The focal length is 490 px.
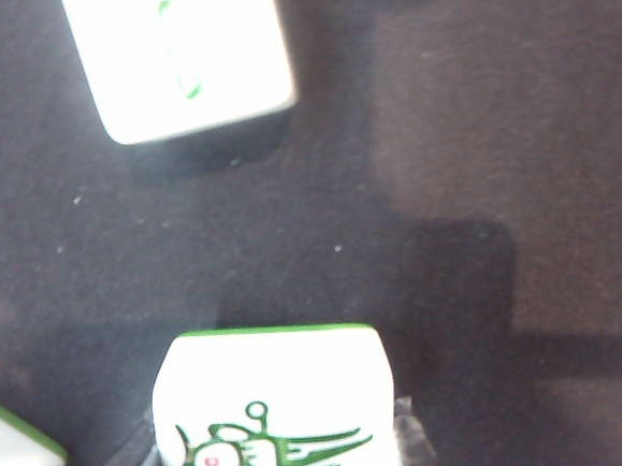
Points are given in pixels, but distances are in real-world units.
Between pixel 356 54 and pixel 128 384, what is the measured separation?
9.4 centimetres

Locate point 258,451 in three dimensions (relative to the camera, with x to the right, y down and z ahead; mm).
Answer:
(-9, 36, 82)

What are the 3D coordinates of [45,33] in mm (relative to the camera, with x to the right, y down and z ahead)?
(-56, -42, 106)

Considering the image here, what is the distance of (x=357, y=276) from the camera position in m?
0.11

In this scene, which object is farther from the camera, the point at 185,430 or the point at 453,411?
the point at 453,411

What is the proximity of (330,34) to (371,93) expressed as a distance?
15mm

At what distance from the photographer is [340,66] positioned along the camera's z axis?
0.340ft

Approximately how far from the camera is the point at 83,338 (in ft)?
0.39

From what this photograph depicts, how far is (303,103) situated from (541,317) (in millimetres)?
73

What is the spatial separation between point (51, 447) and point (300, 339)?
0.245 feet

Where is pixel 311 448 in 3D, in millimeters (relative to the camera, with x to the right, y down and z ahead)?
(0, 41, 93)

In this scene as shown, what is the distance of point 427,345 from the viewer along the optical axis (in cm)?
11.5

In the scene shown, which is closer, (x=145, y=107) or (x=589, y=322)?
(x=145, y=107)

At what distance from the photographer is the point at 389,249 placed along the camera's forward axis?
0.363 ft

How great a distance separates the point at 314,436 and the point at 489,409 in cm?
4.9

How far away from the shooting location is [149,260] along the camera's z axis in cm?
11.5

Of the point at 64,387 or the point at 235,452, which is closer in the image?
the point at 235,452

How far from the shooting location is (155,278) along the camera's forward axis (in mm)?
115

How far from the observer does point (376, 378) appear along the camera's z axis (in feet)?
0.30

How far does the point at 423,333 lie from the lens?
114 mm

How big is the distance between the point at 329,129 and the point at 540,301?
0.205 feet
